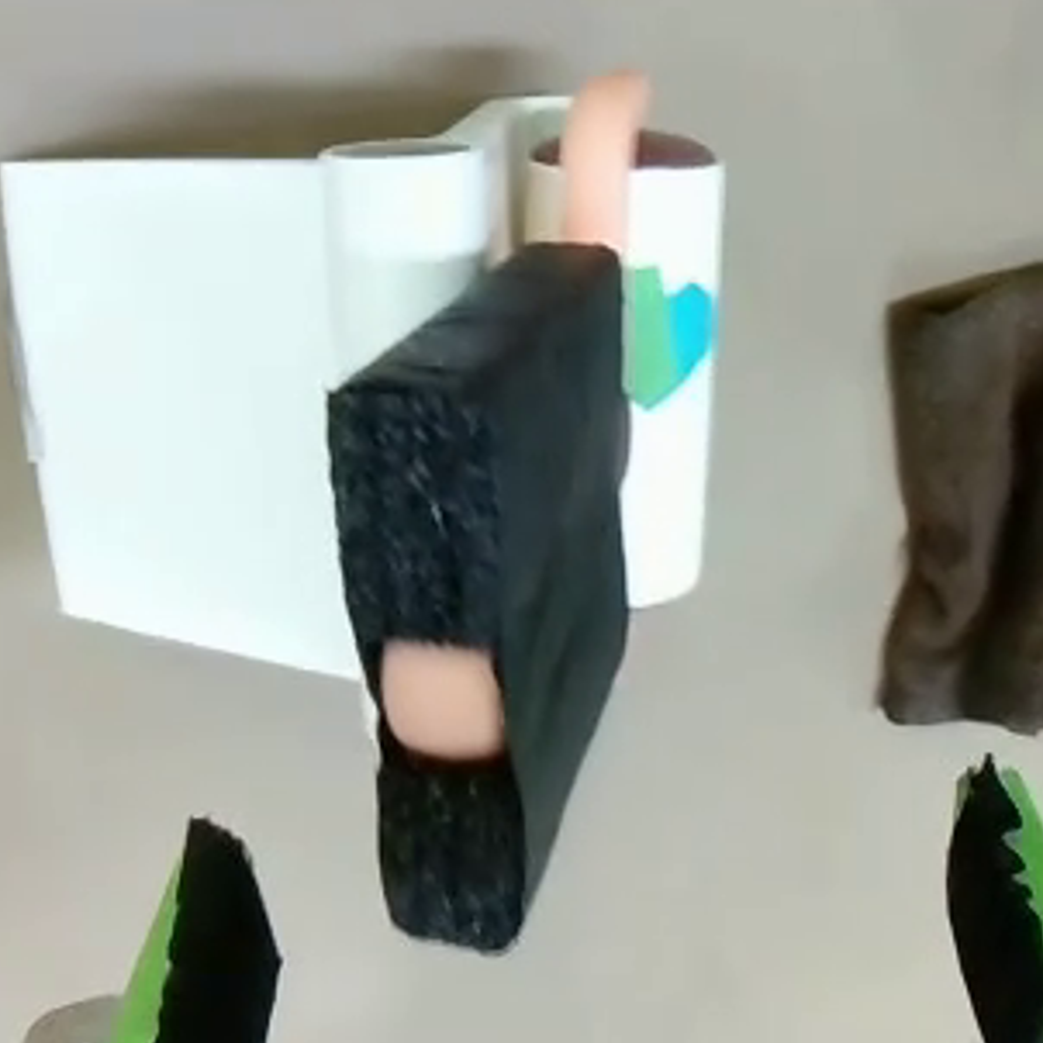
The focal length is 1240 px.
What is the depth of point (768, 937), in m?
0.458
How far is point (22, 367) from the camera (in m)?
0.250
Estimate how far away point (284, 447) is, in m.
0.226
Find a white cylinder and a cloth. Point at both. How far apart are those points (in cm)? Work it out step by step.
White cylinder: pixel (412, 205), depth ≈ 18.7 cm
Cloth: pixel (1020, 364), depth ≈ 40.8 cm
Gap in the image plane ≈ 18.4 cm
Depth gap = 40.8 − 18.7 = 22.1 cm
Total distance = √(gap in the image plane² + depth gap²) = √(18.4² + 22.1²) = 28.8 cm
